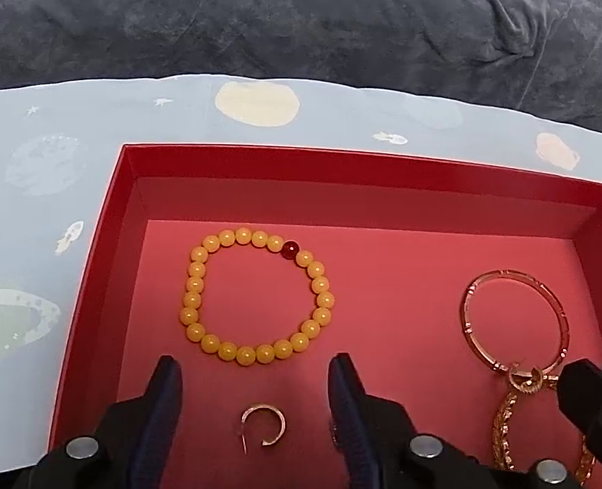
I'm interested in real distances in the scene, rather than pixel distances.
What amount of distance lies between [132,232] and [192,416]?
0.261ft

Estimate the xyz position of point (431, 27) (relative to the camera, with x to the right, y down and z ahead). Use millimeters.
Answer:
(214, -343, 607)

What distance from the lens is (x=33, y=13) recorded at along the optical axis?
518 millimetres

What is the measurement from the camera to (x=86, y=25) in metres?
0.55

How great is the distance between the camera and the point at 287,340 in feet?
0.55

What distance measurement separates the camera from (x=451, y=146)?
0.25m

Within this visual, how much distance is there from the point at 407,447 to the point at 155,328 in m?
0.12

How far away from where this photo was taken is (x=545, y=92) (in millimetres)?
681

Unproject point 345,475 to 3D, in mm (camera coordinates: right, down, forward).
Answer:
(18, 85, 144)

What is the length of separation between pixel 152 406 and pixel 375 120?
0.21m

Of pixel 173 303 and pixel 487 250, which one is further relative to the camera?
pixel 487 250

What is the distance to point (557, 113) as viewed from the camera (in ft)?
2.37

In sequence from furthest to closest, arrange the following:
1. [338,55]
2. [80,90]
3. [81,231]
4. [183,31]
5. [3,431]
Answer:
1. [338,55]
2. [183,31]
3. [80,90]
4. [81,231]
5. [3,431]

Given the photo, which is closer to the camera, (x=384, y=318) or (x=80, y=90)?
(x=384, y=318)

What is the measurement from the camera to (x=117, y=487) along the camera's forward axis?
0.216 ft

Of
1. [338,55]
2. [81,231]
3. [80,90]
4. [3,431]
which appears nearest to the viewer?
[3,431]

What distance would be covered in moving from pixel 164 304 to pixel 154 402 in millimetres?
84

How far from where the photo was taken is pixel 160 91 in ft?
0.82

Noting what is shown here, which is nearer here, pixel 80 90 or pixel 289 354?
pixel 289 354

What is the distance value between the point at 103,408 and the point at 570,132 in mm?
347

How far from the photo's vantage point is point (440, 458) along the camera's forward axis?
74 millimetres

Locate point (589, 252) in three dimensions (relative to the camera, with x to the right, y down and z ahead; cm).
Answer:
(16.0, 0.4, 20.1)

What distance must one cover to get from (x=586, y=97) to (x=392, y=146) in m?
0.72
